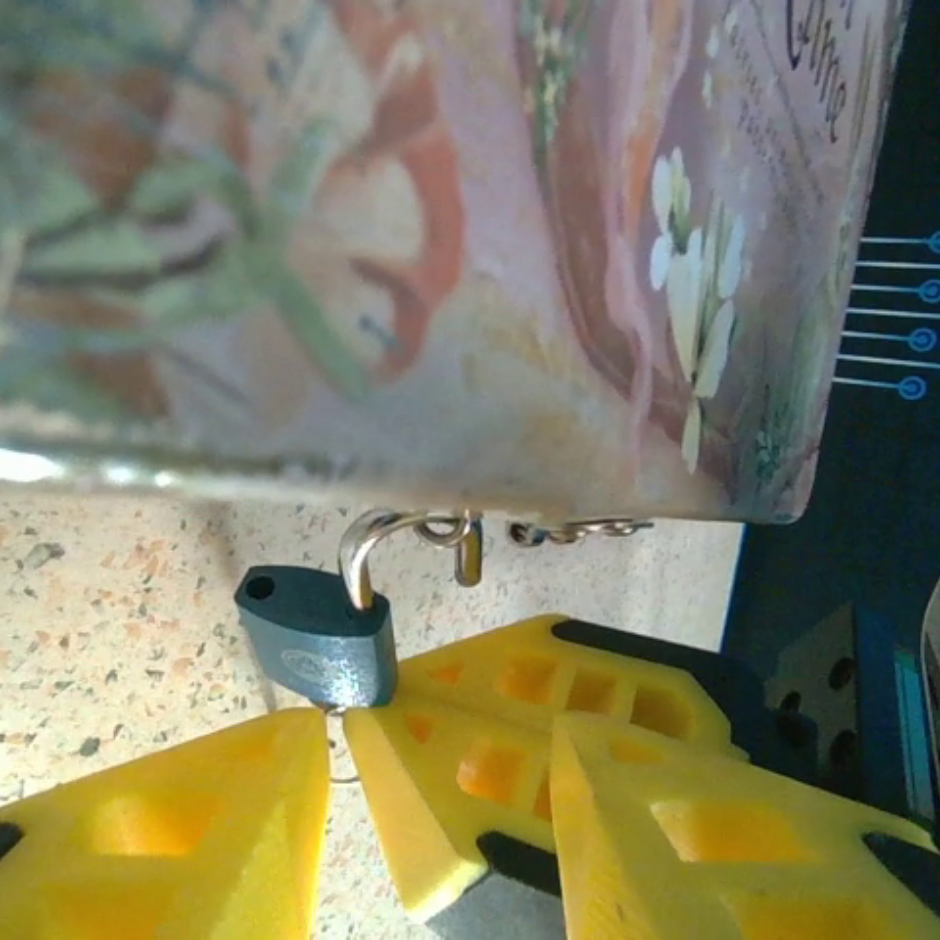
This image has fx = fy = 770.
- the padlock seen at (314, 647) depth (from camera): 12.0 centimetres.
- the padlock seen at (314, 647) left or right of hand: Left.
